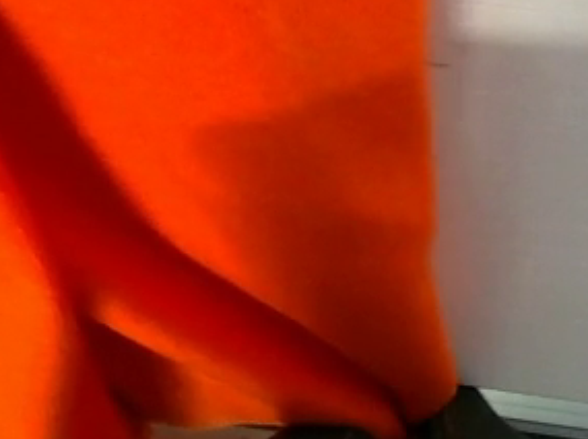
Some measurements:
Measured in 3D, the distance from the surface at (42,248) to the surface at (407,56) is 52 millimeters.
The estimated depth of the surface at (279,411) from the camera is 107 millimeters.
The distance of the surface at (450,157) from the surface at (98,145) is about 38 millimeters.
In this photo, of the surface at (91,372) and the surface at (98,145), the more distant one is the surface at (91,372).
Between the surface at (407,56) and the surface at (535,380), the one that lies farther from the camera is the surface at (535,380).
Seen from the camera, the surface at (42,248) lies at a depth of 102 millimeters.
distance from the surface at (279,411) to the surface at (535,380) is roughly 35 millimeters
